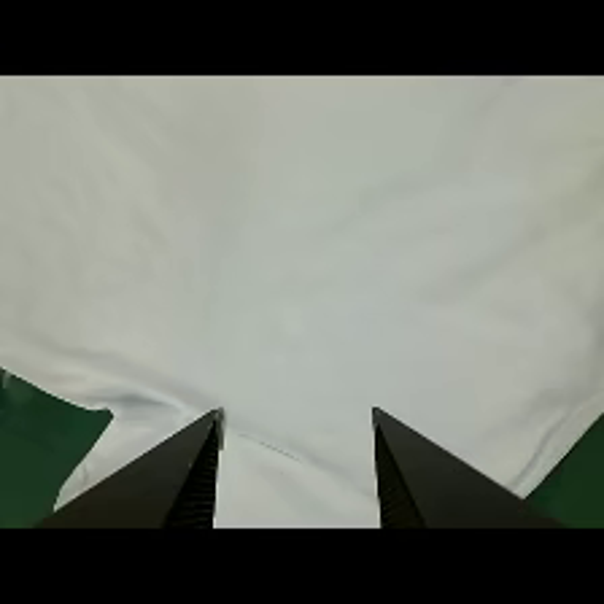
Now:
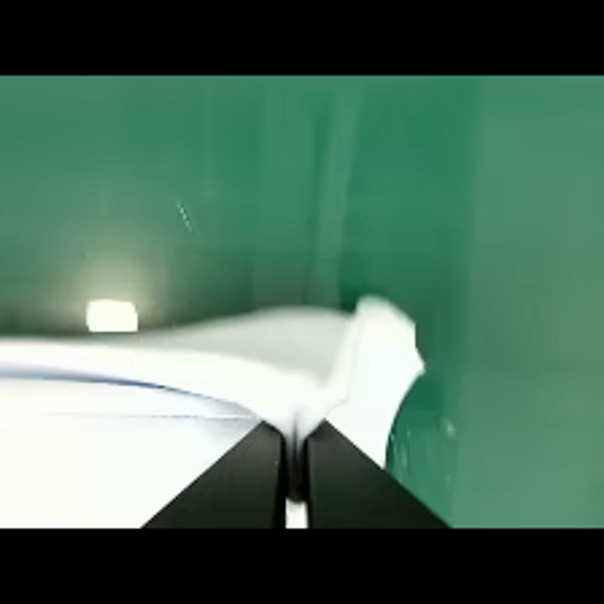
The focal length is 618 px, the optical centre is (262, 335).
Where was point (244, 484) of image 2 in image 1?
on the gripper
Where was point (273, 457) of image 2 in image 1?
on the gripper
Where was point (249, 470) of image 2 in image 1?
on the gripper
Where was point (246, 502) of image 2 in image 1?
on the gripper
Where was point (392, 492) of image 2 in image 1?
on the gripper
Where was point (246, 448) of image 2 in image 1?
on the gripper
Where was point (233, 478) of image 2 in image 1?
on the gripper
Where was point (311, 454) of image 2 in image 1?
on the gripper
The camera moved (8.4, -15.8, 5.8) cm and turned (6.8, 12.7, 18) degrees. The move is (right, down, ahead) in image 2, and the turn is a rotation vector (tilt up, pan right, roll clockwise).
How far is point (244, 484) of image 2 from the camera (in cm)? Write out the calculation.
Same point in image 1: it moves with the camera, so can't triangulate
Estimated depth ≈ 12.0 cm
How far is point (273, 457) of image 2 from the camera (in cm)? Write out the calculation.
Same point in image 1: it moves with the camera, so can't triangulate
Estimated depth ≈ 13.4 cm
